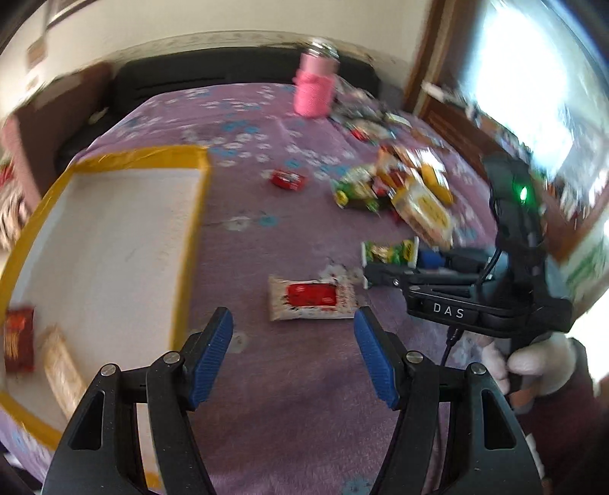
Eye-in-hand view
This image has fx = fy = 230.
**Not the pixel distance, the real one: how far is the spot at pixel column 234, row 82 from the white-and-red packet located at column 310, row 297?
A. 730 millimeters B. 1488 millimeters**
B

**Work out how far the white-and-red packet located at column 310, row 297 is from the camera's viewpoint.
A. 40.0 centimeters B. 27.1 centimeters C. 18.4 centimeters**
C

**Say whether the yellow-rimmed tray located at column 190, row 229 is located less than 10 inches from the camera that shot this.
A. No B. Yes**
B

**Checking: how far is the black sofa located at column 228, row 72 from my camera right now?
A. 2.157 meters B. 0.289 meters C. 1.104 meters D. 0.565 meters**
C

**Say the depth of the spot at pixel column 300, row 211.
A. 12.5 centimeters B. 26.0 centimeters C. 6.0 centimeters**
B

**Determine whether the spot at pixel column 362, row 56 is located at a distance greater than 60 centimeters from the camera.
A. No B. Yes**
B

